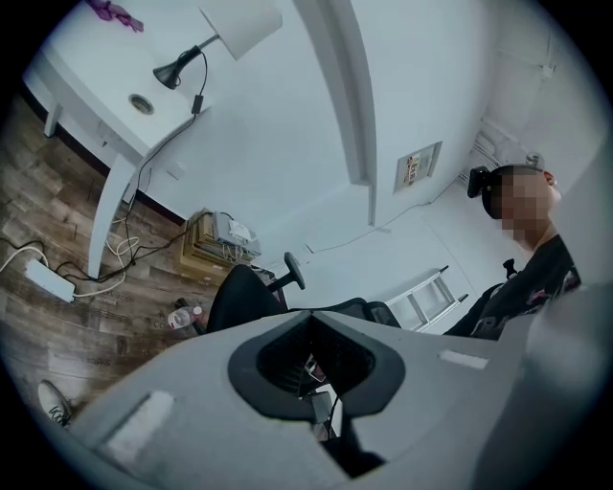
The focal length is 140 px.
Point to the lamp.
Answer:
(239, 25)

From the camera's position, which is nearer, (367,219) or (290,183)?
(290,183)

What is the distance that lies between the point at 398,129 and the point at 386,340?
1089 millimetres

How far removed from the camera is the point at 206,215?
2.565 feet

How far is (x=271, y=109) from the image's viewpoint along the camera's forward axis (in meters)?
0.555

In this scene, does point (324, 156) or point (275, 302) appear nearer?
point (275, 302)

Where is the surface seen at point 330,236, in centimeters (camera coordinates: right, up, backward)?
(25.1, 4.0, -155.8)

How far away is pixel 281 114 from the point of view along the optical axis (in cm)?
58.9

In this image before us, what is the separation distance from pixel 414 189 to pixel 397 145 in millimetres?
709

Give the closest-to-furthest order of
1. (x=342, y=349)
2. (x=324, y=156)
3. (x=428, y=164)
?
(x=342, y=349) → (x=324, y=156) → (x=428, y=164)

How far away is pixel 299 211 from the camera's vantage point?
3.869 ft

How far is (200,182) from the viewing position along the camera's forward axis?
2.328ft

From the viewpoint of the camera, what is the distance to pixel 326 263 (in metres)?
1.615

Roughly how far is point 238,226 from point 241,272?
0.493 meters

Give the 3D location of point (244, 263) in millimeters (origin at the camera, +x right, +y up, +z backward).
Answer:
(-481, -178, -1050)

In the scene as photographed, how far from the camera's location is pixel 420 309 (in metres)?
1.018

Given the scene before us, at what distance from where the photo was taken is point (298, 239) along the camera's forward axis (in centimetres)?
142.8

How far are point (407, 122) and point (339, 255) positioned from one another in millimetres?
1342
